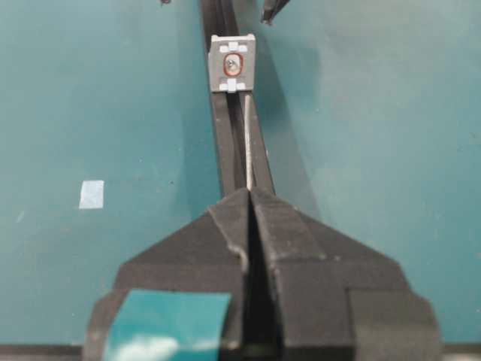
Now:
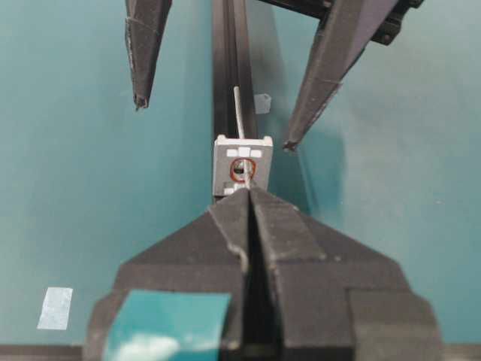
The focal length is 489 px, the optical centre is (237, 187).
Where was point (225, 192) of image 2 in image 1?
[221, 87]
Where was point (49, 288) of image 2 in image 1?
[84, 182]
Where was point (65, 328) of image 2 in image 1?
[100, 207]
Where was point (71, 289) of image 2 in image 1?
[102, 181]
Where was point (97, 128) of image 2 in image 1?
[107, 68]
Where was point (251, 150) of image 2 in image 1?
[238, 45]
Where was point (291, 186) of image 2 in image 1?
[275, 100]
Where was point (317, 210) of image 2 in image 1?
[298, 116]
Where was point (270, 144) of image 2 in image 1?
[252, 38]
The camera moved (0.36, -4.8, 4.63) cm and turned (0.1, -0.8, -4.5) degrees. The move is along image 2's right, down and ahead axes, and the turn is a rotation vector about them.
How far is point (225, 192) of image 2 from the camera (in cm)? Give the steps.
Same point in image 1: (221, 87)
Lens distortion: small
Without the rotation = (221, 87) rotated by (-0.1, 0.8, 4.5) degrees = (236, 87)
Parallax in y = 87 − 192 = -105 px
Pixels from centre = 87 − 187 = -100 px
Depth = (focal length × move down − pixels from centre × move ahead) ÷ parallax = (489 × (-4.8) − (-100) × 4.63) ÷ (-105) = (-2347.2 − (-463)) ÷ (-105) = -1884.2 ÷ (-105) = 17.9 cm
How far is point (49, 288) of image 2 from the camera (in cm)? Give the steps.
Same point in image 1: (84, 182)
Lens distortion: small
Without the rotation = (84, 182) rotated by (-0.1, 0.8, 4.5) degrees = (92, 171)
Parallax in y = 171 − 288 = -117 px
Pixels from centre = 171 − 187 = -16 px
Depth = (focal length × move down − pixels from centre × move ahead) ÷ parallax = (489 × (-4.8) − (-16) × 4.63) ÷ (-117) = (-2347.2 − (-74.08)) ÷ (-117) = -2273.12 ÷ (-117) = 19.4 cm
